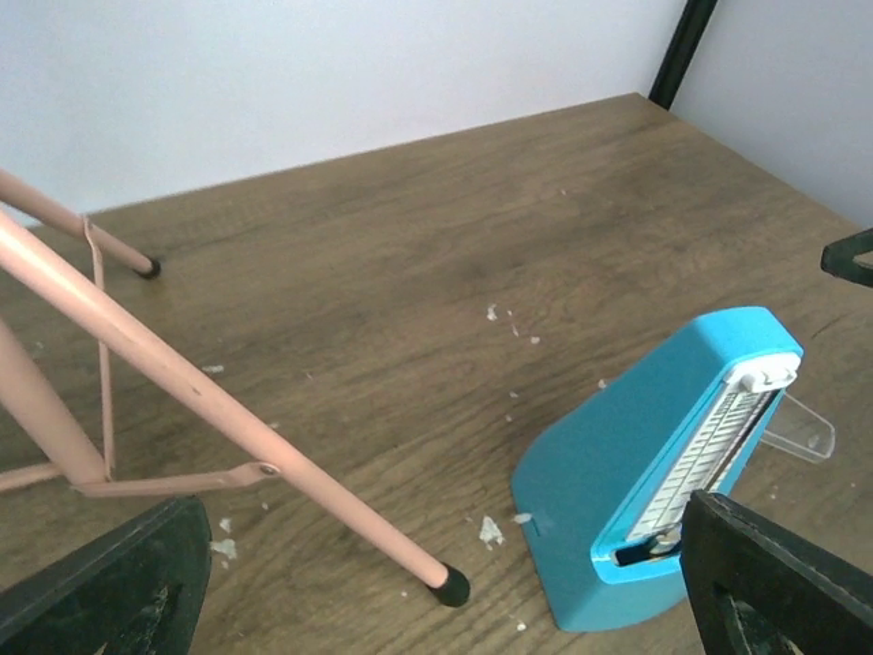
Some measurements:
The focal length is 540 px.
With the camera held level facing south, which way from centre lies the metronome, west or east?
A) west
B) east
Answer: A
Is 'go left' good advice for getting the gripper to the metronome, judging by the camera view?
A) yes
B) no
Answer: B
